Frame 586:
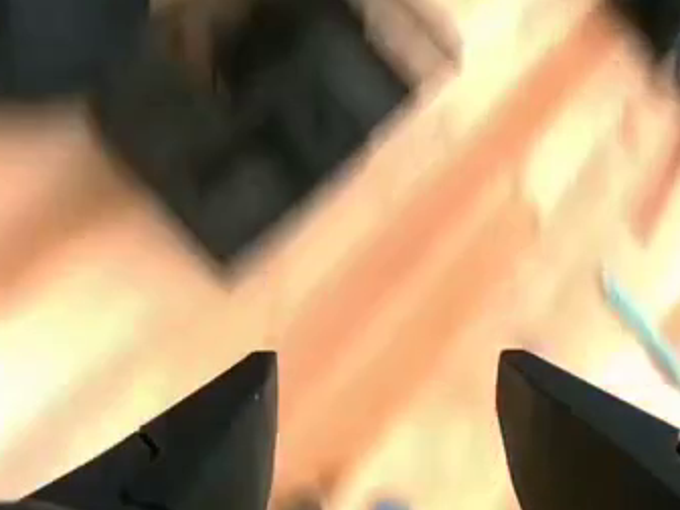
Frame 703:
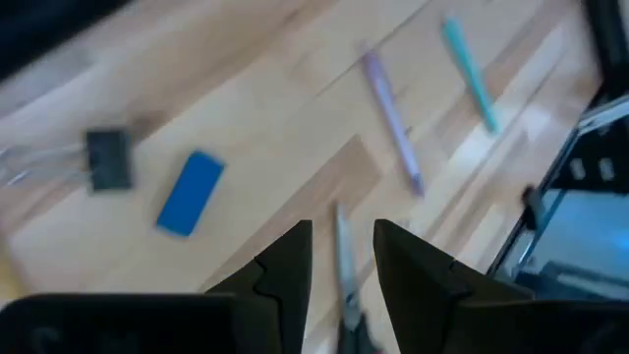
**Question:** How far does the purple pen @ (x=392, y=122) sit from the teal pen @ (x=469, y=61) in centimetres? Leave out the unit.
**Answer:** 12.7

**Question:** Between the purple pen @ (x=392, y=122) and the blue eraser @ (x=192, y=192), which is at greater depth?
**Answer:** purple pen

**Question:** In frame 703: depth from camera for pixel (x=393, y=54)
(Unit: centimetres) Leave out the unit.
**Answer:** 27.6

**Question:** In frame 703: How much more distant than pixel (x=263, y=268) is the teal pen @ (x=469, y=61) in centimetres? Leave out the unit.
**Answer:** 25.8

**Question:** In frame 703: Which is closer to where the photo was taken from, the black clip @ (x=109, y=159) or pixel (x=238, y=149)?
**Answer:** black clip @ (x=109, y=159)

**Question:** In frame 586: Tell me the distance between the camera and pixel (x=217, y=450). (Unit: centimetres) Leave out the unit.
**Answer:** 7.0

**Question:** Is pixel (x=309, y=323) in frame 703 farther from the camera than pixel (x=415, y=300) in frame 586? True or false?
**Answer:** False.

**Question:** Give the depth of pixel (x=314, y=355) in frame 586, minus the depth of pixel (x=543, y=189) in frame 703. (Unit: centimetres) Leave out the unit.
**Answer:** -6.9

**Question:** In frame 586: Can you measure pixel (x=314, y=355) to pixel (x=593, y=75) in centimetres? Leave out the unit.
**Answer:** 40.3

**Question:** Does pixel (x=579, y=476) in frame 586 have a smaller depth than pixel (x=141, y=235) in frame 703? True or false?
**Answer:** True.

